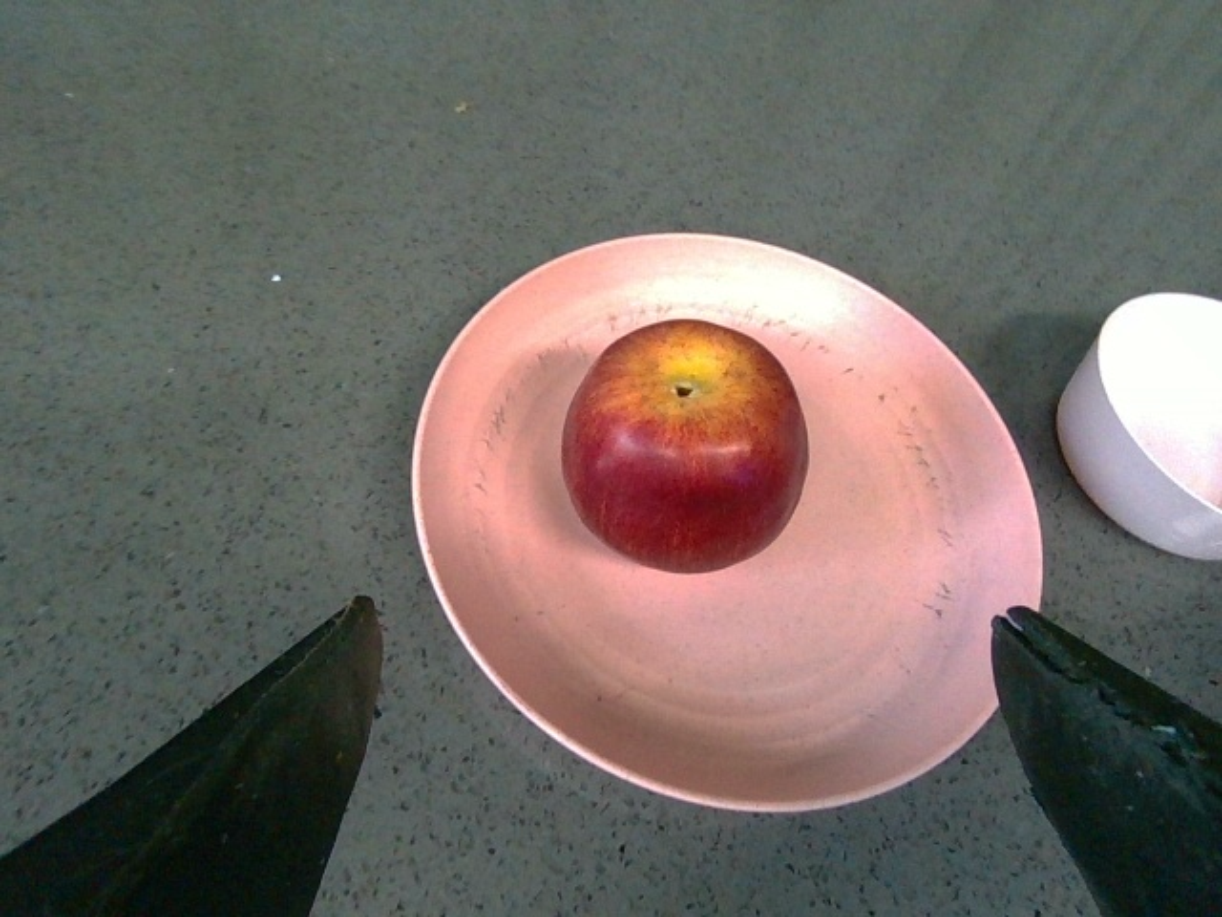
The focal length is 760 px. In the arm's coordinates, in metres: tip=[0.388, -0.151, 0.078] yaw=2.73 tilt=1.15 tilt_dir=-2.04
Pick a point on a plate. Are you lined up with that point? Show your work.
Plate: pixel (841, 648)
Where the gripper would land if it went straight down: (555, 837)
Gap right in the image ≈ 0.094 m
Gap up in the image ≈ 0.061 m
Image right, in the arm's axes = (cos(yaw), sin(yaw)) = (cos(2.73), sin(2.73)) = (-0.916, 0.400)
Image up, in the arm's axes = (-sin(yaw), cos(yaw)) = (-0.400, -0.916)
Move = gap right · image right + gap up · image up = 0.094 · (-0.916, 0.400) + 0.061 · (-0.400, -0.916) = (-0.111, -0.018) m
Target = tip + move = (0.388, -0.151) + (-0.111, -0.018) = (0.277, -0.169) m
Length of the move = √((-0.111)² + (-0.018)²) = 0.112 m
Lined up (within 0.02 m)? 0.112 ≥ 0.02, so no
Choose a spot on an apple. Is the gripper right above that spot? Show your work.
Apple: pixel (682, 472)
Where the gripper would land if it went straight down: (555, 837)
Gap right in the image ≈ 0.024 m
Gap up in the image ≈ 0.082 m
Image right, in the arm's axes = (cos(yaw), sin(yaw)) = (cos(2.73), sin(2.73)) = (-0.916, 0.400)
Image up, in the arm's axes = (-sin(yaw), cos(yaw)) = (-0.400, -0.916)
Move = gap right · image right + gap up · image up = 0.024 · (-0.916, 0.400) + 0.082 · (-0.400, -0.916) = (-0.055, -0.066) m
Target = tip + move = (0.388, -0.151) + (-0.055, -0.066) = (0.333, -0.217) m
Length of the move = √((-0.055)² + (-0.066)²) = 0.086 m
Lined up (within 0.02 m)? 0.086 ≥ 0.02, so no
